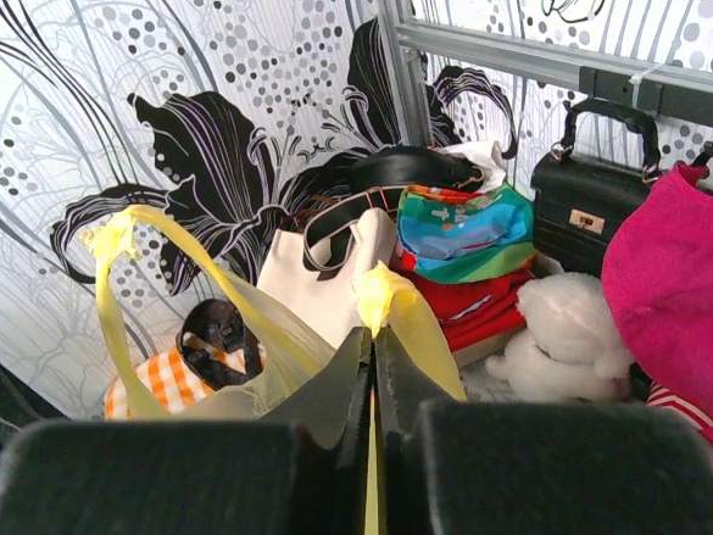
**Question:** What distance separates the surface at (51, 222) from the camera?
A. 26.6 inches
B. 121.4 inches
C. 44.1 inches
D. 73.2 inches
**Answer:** A.

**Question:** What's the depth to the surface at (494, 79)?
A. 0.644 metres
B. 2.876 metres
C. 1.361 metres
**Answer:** A.

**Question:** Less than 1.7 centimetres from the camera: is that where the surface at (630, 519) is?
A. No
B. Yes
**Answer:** A.

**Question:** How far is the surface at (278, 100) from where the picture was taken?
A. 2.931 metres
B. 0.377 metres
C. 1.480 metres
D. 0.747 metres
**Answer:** D.

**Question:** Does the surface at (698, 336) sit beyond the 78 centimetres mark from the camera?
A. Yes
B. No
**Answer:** B.

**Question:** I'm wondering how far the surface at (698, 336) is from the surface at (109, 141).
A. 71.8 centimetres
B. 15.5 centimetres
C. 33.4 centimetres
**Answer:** A.

